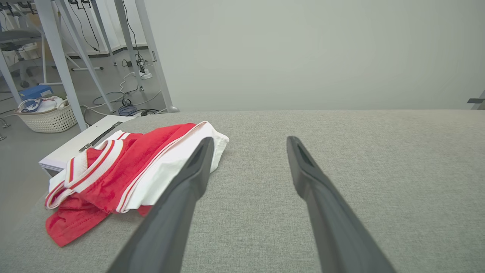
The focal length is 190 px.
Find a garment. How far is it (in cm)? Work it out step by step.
Position in the image: (118, 175)
Opposite edges: (46, 223), (211, 126)
Size in the image = sqrt((211 - 46)**2 + (223 - 126)**2) = 191 px
Real size ~ 25.2 cm
Depth = focal length * real size / size in the image = 190 * 25.2 / 191 = 25.1 cm
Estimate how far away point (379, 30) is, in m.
0.528
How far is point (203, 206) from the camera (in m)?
0.245
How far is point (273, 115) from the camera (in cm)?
43.9
